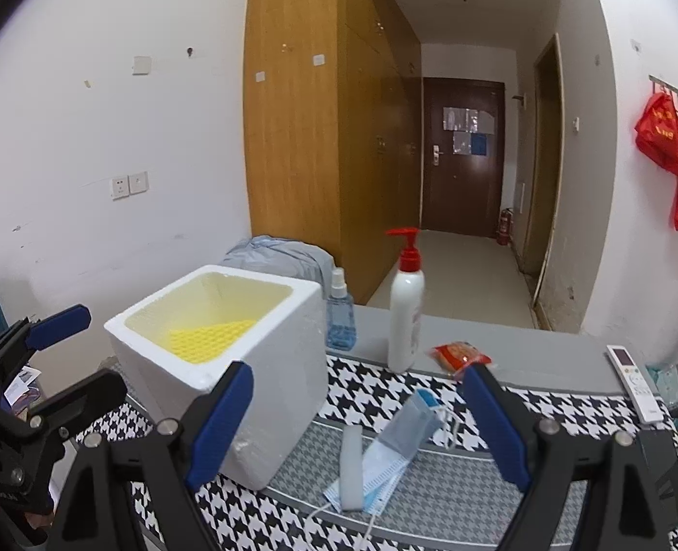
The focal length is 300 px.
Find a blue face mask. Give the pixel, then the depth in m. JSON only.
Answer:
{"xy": [381, 463], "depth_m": 0.259}

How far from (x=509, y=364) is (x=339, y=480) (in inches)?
12.07

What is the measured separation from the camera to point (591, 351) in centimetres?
37.4

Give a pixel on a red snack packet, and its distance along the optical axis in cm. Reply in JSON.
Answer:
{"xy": [459, 354], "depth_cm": 39.3}

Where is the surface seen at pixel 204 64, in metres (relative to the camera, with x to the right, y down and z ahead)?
(-0.695, -1.064, 1.107)

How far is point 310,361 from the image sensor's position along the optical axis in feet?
1.011

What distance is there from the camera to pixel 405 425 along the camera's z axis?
0.254 m

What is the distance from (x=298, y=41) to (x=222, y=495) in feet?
5.669

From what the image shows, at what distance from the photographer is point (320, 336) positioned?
32.2cm

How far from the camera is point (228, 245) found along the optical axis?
1587 millimetres

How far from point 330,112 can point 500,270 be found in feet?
7.123

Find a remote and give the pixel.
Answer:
[633, 383]

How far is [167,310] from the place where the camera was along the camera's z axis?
305mm

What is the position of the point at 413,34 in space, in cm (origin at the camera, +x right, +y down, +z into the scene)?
(79.0, -275.4, 248.0)

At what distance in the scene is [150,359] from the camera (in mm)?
194

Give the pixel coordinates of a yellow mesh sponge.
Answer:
(211,337)

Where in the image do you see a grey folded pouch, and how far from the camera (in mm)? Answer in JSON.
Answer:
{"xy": [413, 427], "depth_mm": 245}

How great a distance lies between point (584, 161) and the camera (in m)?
1.073

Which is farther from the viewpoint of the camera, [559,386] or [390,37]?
[390,37]

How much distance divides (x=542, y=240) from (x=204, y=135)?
8.979 feet

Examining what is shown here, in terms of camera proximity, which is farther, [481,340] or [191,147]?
[191,147]

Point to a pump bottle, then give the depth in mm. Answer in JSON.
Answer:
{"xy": [405, 308], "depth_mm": 361}

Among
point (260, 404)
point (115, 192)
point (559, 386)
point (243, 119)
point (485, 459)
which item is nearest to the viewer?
point (260, 404)
